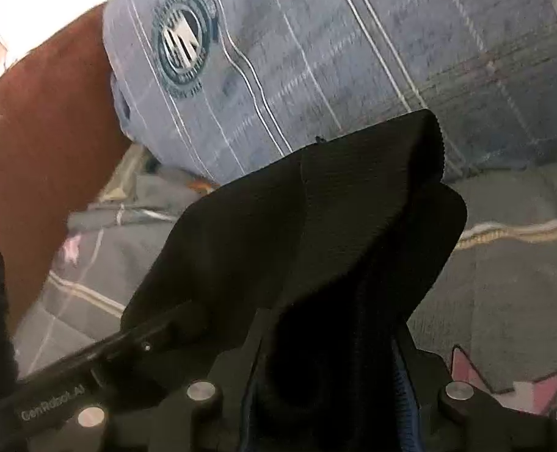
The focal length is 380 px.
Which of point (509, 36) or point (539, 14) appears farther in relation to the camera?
point (509, 36)

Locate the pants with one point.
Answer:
[319,243]

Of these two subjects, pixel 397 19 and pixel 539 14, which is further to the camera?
pixel 397 19

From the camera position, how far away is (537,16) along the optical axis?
19.6 cm

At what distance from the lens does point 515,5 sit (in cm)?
20.3

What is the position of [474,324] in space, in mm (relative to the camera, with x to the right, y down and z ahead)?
(116, 60, 197)

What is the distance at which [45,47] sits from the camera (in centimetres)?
61.4

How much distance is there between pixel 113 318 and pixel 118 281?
5.5 centimetres

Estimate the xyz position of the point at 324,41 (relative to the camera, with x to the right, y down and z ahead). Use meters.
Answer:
(0.039, -0.175, 0.322)

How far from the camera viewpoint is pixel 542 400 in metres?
0.14

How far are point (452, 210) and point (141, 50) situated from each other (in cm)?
52.9

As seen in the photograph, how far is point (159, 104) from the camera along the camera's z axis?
0.52 m

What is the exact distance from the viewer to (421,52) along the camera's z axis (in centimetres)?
27.1

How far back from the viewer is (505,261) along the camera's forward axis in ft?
0.69

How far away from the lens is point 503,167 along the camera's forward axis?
291 millimetres

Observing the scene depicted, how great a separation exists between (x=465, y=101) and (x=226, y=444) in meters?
0.30

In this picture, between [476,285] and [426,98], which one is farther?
[426,98]

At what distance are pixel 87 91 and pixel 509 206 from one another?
0.77 metres
